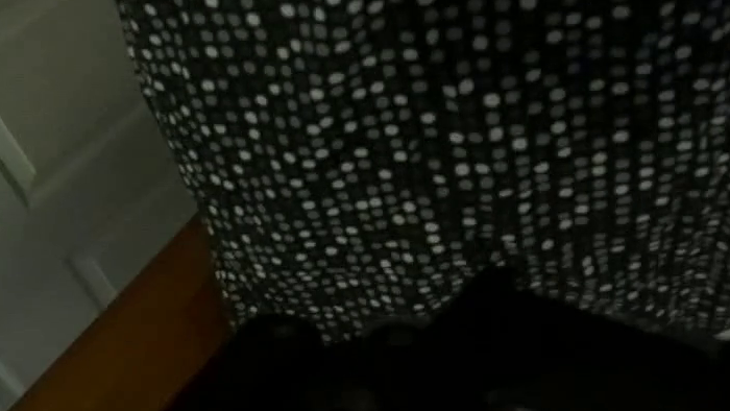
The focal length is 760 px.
Under 0.9 m from the camera, the spot at (91, 123)? (yes/no) no
What's the length of the vector from the spot at (118, 152) to the spot at (2, 159)? A rough figure will do. Best guess: 0.2 m.
From where this photo was taken, how far away is the spot at (118, 152)? A rough figure will do. Depth: 1.3 m.
Give me the depth of the spot at (74, 317). A rough figure will do. Close to 1.3 m.
